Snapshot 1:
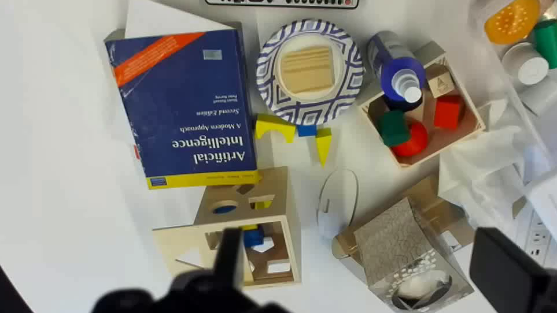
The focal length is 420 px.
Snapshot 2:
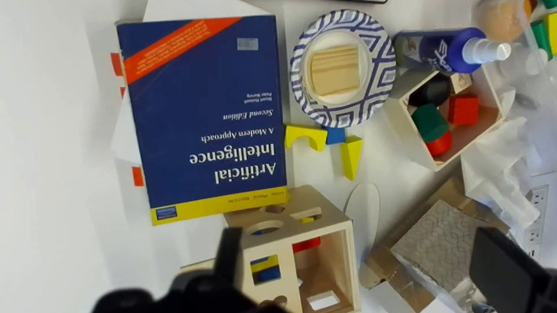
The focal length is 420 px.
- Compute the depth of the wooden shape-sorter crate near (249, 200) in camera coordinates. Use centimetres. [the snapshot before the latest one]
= 64.9
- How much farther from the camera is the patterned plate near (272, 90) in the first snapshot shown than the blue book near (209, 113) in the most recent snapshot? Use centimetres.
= 10.7
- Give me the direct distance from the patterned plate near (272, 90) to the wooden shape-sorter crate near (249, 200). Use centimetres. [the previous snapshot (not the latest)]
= 16.9
